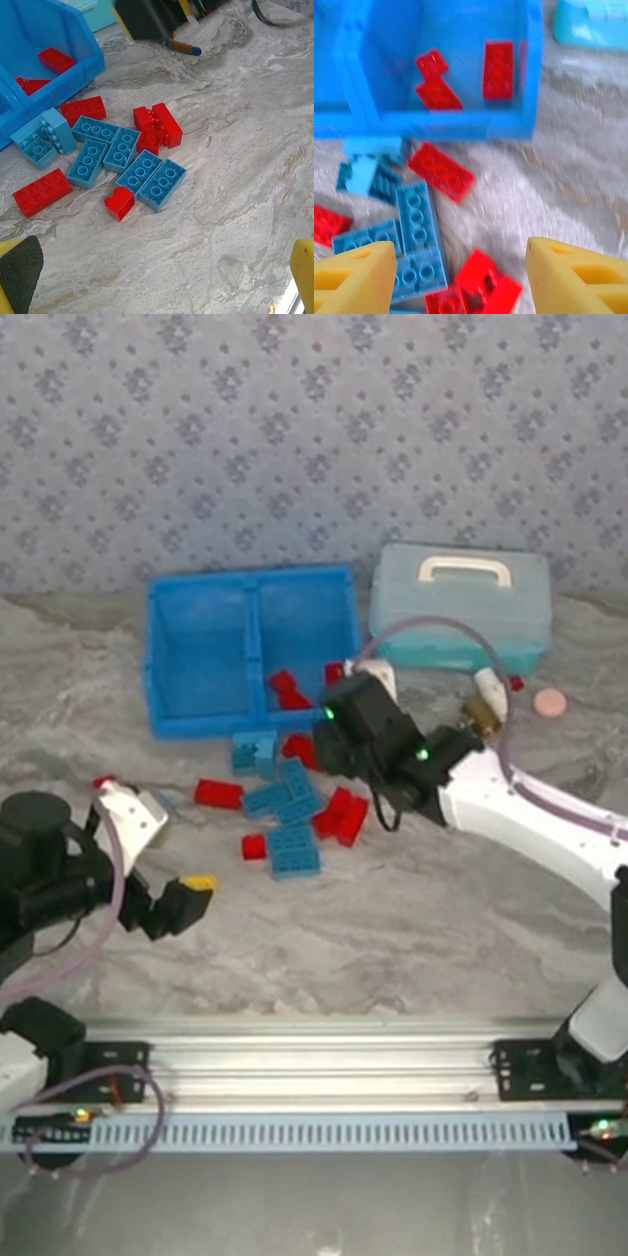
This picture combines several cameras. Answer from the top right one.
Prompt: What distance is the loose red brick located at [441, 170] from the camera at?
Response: 260 millimeters

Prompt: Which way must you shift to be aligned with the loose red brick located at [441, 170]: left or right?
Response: left

